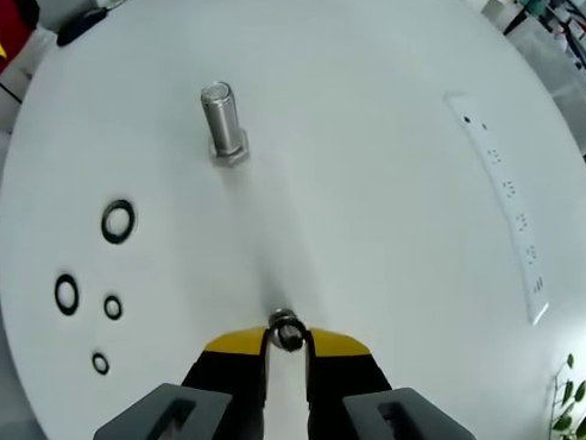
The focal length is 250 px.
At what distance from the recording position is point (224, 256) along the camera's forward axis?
0.163 m

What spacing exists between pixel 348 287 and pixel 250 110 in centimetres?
15.9

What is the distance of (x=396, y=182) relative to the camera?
0.192 m

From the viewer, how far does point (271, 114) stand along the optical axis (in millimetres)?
196

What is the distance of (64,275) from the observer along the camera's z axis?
0.141m

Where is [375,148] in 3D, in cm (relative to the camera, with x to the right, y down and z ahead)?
(6.9, -6.0, 19.9)

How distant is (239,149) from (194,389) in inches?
5.91

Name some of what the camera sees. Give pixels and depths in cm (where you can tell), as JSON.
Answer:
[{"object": "small bolt", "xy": [284, 326], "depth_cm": 12.1}, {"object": "white power strip", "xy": [506, 198]}, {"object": "large bolt", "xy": [222, 120], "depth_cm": 13.6}]

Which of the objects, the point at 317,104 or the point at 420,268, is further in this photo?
the point at 317,104

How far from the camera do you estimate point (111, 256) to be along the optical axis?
152 mm

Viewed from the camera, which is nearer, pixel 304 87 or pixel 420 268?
pixel 420 268

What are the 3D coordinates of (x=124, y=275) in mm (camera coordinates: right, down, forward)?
(-121, 40, 150)

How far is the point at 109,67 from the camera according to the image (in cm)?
20.1

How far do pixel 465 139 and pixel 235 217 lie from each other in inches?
9.80

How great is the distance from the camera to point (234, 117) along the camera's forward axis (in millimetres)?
139

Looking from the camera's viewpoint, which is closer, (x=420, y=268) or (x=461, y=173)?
(x=420, y=268)

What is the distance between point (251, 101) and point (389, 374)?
9.62 inches

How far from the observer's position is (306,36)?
23.4 centimetres
